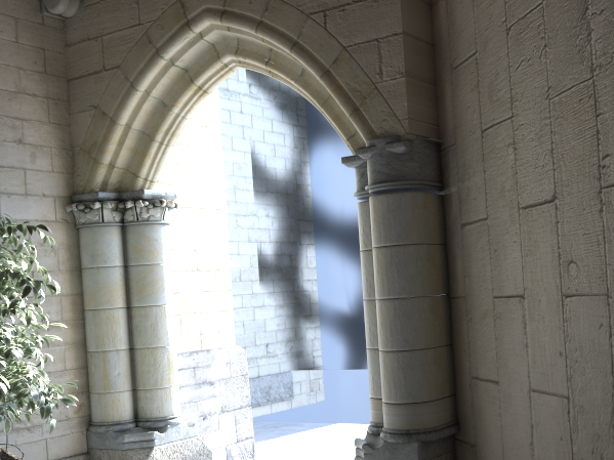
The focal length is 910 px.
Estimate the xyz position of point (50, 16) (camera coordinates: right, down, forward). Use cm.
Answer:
(-140, -116, 517)

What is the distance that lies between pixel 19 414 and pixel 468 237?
2273 millimetres

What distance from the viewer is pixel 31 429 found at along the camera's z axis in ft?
15.6

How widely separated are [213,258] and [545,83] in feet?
11.1

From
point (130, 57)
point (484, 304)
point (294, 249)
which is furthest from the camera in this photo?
point (294, 249)

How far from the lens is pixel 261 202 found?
679 cm

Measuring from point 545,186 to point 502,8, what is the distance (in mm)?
758

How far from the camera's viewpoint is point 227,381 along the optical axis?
6022mm

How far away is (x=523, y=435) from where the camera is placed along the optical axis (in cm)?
340

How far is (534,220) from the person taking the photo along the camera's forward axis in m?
3.24

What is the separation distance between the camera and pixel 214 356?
19.5ft

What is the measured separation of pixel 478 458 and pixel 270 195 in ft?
10.8

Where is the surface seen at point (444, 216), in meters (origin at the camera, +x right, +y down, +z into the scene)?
(0.64, -0.06, 4.19)

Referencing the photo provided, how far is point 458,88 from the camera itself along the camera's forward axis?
395 cm

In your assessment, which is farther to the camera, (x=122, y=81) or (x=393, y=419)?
(x=122, y=81)

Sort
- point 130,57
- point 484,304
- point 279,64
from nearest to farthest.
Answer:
1. point 484,304
2. point 279,64
3. point 130,57

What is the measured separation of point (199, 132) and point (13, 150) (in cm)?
149

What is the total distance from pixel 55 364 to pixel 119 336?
363 millimetres

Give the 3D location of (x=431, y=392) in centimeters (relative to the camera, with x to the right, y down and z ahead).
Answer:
(55, 72, 394)

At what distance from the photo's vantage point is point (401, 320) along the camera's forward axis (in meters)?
3.94

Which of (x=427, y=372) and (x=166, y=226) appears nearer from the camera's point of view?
(x=427, y=372)

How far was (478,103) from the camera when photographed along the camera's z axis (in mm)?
3740

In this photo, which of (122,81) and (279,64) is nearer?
(279,64)
